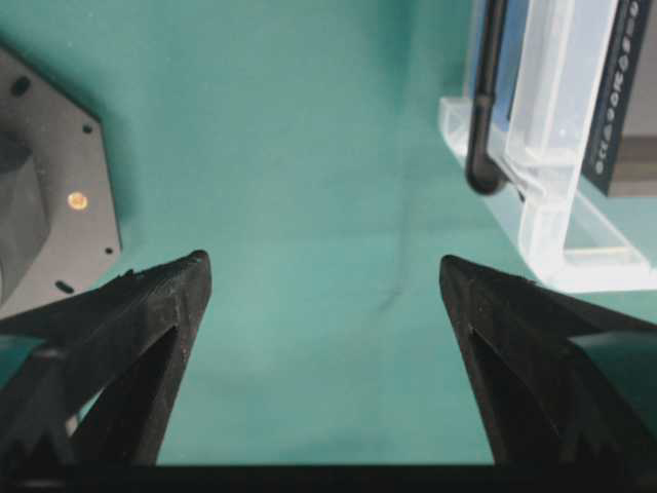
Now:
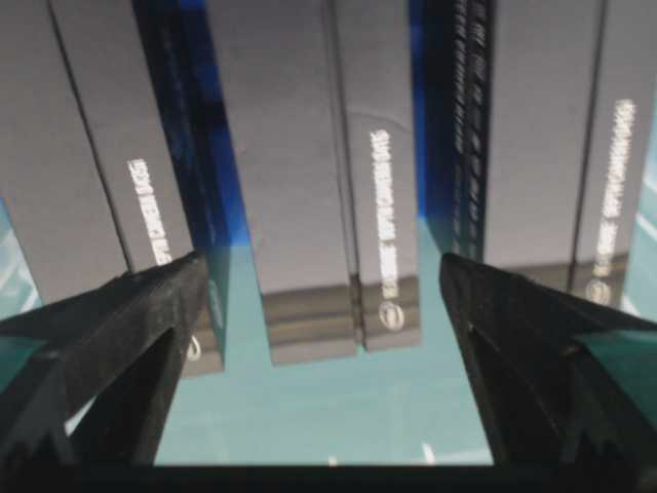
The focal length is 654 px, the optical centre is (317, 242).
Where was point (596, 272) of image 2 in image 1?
out of view
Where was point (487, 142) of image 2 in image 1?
out of view
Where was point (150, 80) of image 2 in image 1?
out of view
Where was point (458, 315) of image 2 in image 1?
on the gripper
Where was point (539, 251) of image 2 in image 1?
out of view
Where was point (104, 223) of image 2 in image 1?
out of view
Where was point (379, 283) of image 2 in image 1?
out of view
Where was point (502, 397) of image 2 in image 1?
on the gripper
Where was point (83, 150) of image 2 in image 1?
out of view
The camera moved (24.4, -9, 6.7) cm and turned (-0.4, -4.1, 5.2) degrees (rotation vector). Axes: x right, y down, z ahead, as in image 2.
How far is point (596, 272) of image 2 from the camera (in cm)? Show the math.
In image 1: out of view, so can't triangulate
Estimated depth: about 22.9 cm
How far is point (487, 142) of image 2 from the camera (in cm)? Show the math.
In image 1: out of view, so can't triangulate
Estimated depth: about 20.4 cm
